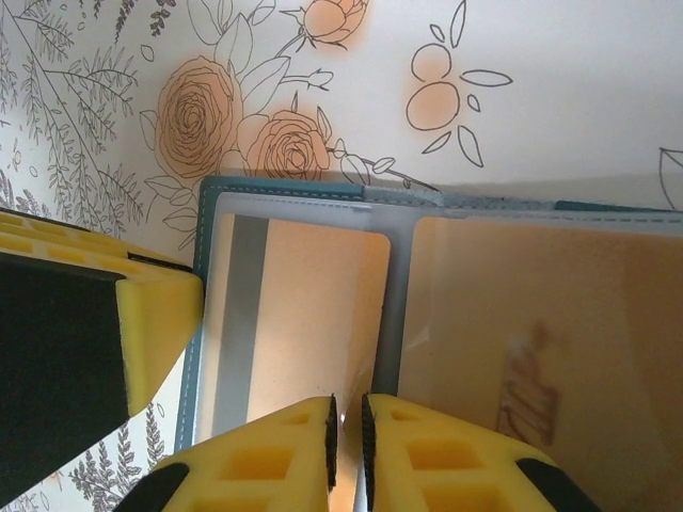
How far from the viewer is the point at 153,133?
146 millimetres

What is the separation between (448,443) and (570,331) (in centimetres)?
3.1

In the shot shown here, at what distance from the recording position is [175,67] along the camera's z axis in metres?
0.139

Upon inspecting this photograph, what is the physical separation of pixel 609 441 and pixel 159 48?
0.554 feet

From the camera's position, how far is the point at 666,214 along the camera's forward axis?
0.243 ft

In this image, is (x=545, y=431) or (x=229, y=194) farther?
(x=229, y=194)

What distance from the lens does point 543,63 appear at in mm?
84

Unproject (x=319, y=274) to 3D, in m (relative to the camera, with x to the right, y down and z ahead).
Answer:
(-0.006, 0.005, 0.106)

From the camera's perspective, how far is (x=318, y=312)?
106 millimetres

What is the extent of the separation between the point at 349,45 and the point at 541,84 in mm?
49

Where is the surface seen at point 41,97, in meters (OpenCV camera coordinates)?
(-0.135, -0.070, 0.183)

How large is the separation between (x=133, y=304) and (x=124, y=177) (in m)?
0.082

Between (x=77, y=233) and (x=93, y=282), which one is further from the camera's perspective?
(x=77, y=233)

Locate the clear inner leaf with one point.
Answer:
(390, 309)

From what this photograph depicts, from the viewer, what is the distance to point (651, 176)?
0.076 meters

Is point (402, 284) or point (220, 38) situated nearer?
point (402, 284)

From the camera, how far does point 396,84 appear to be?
0.100 metres

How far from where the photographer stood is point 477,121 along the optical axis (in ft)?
0.299
